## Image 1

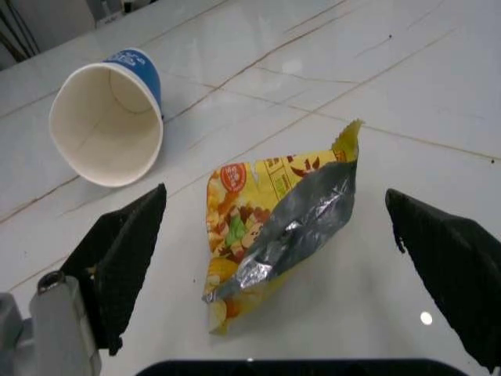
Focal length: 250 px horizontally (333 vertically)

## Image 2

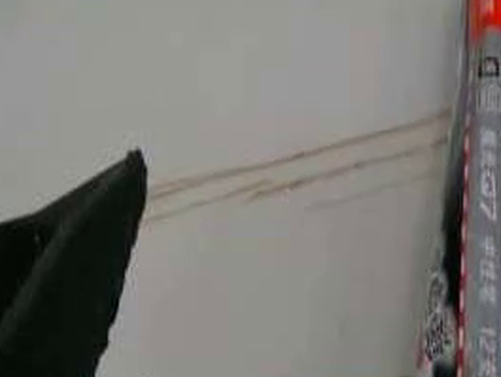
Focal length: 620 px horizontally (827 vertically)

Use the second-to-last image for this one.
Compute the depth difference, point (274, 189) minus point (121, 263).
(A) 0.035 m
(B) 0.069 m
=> B
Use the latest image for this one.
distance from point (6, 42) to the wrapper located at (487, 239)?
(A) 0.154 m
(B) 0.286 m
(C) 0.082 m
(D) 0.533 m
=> B
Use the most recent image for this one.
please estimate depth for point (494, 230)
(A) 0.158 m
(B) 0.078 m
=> A
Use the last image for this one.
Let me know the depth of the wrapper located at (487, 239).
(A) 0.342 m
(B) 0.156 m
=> B
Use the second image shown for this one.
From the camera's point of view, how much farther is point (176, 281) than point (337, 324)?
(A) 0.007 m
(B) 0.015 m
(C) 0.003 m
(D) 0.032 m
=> D
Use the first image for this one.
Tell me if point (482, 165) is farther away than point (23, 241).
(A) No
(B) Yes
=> A
